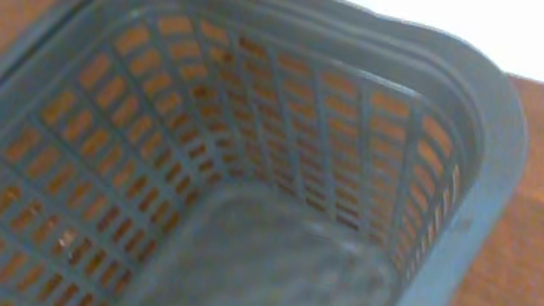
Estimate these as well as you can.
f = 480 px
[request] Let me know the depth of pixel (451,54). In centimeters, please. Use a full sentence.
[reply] The distance between the lens and pixel (451,54) is 23.9 centimeters.
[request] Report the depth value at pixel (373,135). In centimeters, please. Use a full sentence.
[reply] The distance from the camera to pixel (373,135) is 31.4 centimeters.
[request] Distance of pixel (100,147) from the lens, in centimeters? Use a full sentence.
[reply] The camera is separated from pixel (100,147) by 40.3 centimeters.
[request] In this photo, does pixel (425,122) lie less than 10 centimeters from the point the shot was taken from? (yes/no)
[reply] no
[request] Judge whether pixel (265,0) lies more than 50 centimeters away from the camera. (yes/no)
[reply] no
